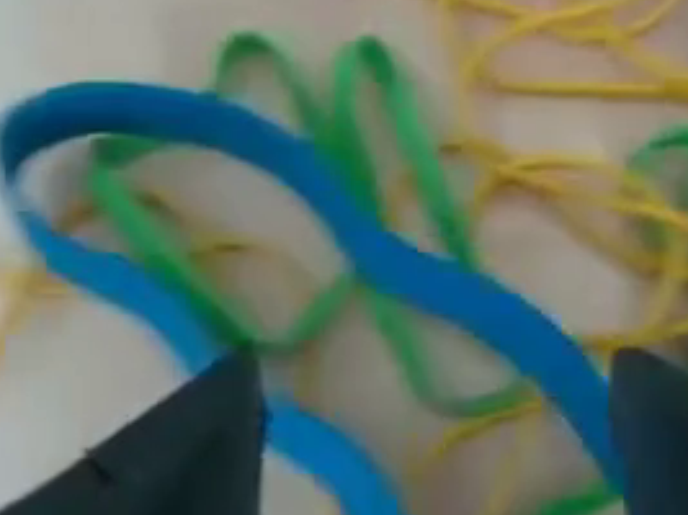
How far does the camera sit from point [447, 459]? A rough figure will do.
About 15 centimeters

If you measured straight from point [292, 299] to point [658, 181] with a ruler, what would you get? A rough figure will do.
About 7 centimeters

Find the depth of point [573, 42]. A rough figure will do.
About 17 centimeters

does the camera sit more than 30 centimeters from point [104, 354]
No

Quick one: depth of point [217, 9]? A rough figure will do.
About 17 centimeters

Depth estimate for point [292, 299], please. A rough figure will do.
About 16 centimeters

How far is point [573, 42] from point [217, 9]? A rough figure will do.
About 7 centimeters

